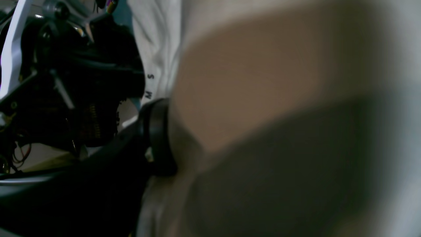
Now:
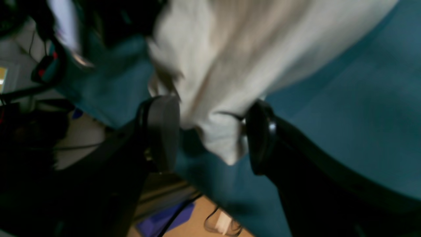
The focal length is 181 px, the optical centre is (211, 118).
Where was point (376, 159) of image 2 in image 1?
out of view
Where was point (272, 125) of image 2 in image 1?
moved
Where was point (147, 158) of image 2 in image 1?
on the gripper
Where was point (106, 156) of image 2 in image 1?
on the gripper
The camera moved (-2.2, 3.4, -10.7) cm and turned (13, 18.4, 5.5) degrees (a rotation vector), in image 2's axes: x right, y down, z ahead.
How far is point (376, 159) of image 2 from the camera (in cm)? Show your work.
Match in image 1: out of view, so can't triangulate
Depth ≈ 12.5 cm
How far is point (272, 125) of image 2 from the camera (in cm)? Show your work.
Match in image 1: it moved, so can't triangulate
Depth ≈ 8.0 cm
